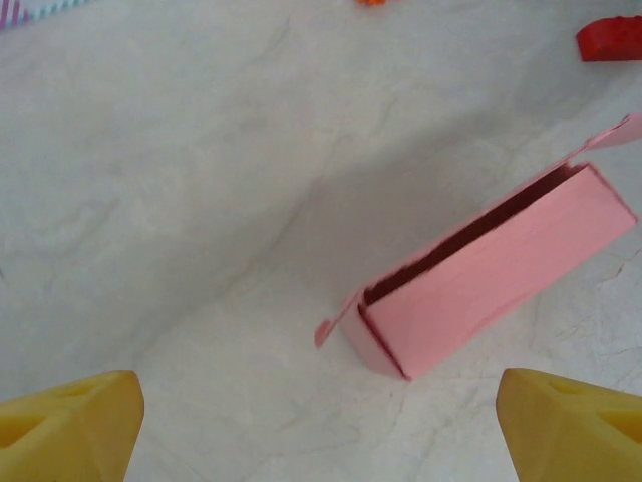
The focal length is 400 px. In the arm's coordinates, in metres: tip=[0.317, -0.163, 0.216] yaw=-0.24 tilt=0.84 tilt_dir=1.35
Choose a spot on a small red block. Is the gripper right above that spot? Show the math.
Small red block: pixel (609, 39)
Spot straight below the gripper: (323, 399)
Error right in the image ~ 0.260 m
Error up in the image ~ 0.294 m
Image right, in the arm's axes = (cos(yaw), sin(yaw)) = (cos(-0.24), sin(-0.24)) = (0.971, -0.238)
Image up, in the arm's axes = (-sin(yaw), cos(yaw)) = (0.238, 0.971)
Move = error right * image right + error up * image up = 0.260 * (0.971, -0.238) + 0.294 * (0.238, 0.971) = (0.322, 0.224) m
New position = tip + move = (0.317, -0.163) + (0.322, 0.224) = (0.639, 0.061) m
Length of the move = sqrt(0.322**2 + 0.224**2) = 0.392 m
Lined up (within 0.02 m)? 0.392 >= 0.02, so no
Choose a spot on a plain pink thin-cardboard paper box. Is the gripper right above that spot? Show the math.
Plain pink thin-cardboard paper box: pixel (413, 316)
Spot straight below the gripper: (323, 399)
Error right in the image ~ 0.045 m
Error up in the image ~ 0.036 m
Image right, in the arm's axes = (cos(yaw), sin(yaw)) = (cos(-0.24), sin(-0.24)) = (0.971, -0.238)
Image up, in the arm's axes = (-sin(yaw), cos(yaw)) = (0.238, 0.971)
Move = error right * image right + error up * image up = 0.045 * (0.971, -0.238) + 0.036 * (0.238, 0.971) = (0.052, 0.024) m
New position = tip + move = (0.317, -0.163) + (0.052, 0.024) = (0.369, -0.139) m
Length of the move = sqrt(0.052**2 + 0.024**2) = 0.057 m
Lined up (within 0.02 m)? 0.057 >= 0.02, so no
